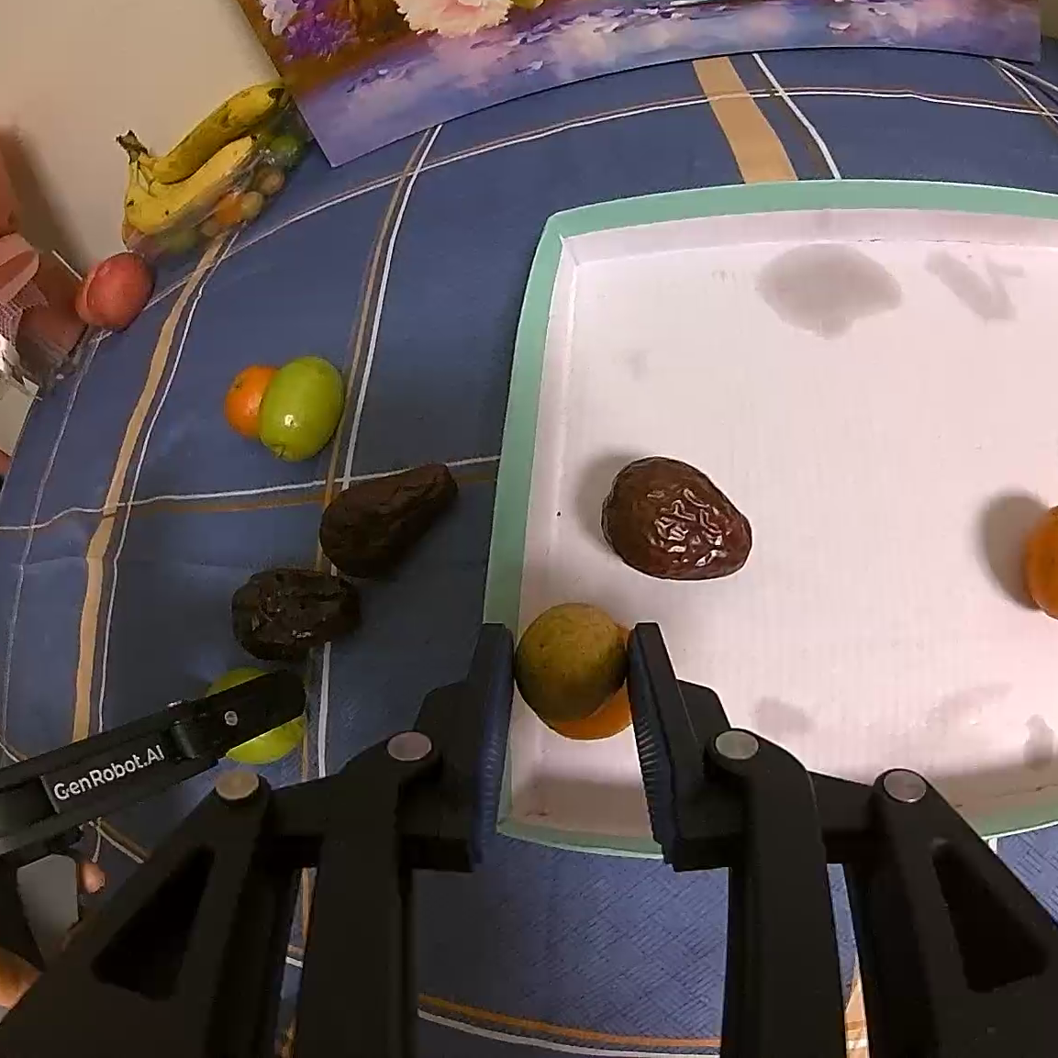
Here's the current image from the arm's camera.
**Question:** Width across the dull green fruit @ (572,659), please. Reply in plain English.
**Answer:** 26 millimeters, roughly.

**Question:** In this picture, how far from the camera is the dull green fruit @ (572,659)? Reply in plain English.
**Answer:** The dull green fruit @ (572,659) sits about 111 millimeters away.

